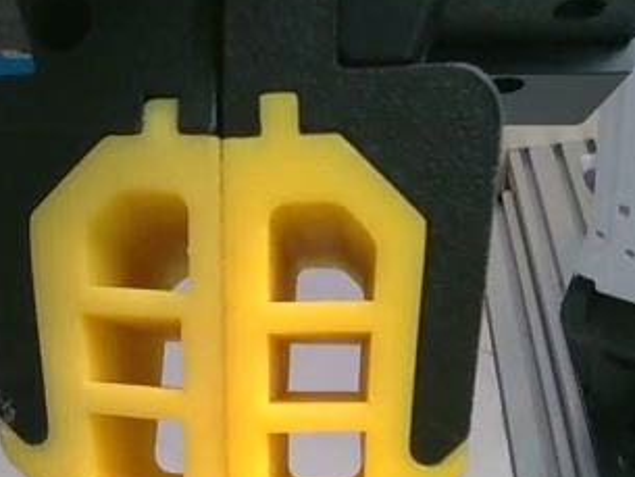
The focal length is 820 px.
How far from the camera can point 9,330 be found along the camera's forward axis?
8.1cm

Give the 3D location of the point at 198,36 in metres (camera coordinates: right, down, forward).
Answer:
(-0.011, -0.019, 0.078)

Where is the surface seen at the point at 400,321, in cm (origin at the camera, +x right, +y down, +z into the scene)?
(0.8, 0.8, 8.1)

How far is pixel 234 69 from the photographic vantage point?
0.076 m

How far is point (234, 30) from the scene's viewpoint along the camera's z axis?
76 millimetres

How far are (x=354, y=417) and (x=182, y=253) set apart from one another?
0.026 metres

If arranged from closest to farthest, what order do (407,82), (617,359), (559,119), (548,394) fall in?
(407,82) → (559,119) → (617,359) → (548,394)

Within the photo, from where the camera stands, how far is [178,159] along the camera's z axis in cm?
7.7

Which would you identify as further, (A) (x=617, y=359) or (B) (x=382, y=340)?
(A) (x=617, y=359)

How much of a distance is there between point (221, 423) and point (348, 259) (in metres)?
0.022

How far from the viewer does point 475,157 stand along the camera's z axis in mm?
77

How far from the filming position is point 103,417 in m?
0.084

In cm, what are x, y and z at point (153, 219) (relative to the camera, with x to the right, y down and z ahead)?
(-1.7, -0.2, 8.3)

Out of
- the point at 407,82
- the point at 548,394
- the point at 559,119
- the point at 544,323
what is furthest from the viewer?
the point at 544,323

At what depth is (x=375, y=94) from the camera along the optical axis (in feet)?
0.252

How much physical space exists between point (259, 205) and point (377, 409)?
24mm

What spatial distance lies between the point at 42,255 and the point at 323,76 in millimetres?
32

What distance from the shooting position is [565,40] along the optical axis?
116 mm

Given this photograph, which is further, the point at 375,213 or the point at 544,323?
the point at 544,323

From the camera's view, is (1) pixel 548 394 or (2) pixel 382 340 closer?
(2) pixel 382 340

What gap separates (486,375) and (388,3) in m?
0.590

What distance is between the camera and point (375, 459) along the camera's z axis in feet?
0.277
